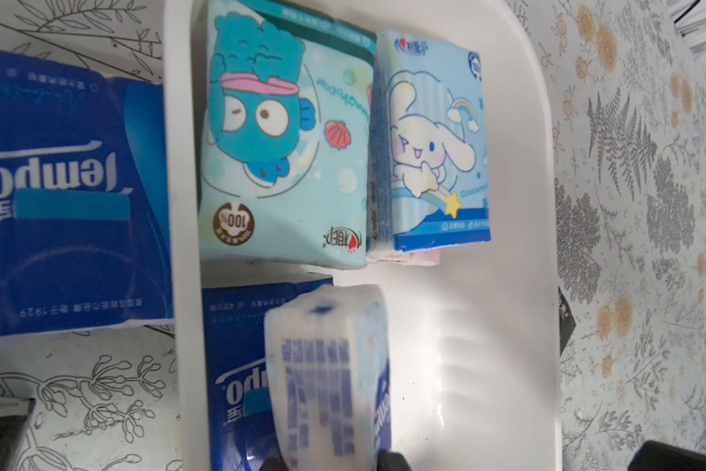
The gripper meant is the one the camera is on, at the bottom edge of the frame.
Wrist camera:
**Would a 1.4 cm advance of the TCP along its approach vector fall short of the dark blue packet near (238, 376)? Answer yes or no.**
yes

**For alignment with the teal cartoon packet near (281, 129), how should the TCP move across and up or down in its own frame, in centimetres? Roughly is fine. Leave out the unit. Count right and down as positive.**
-1, -7

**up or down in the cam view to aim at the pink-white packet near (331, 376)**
up

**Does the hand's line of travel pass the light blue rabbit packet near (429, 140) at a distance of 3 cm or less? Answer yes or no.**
no

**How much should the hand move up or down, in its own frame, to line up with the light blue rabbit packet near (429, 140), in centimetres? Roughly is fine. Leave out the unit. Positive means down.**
-7

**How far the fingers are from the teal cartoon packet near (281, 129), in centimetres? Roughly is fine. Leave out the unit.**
9

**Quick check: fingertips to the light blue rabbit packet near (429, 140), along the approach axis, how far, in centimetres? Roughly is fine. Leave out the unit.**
7

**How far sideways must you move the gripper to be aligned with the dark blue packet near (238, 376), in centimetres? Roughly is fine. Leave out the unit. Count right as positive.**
-3

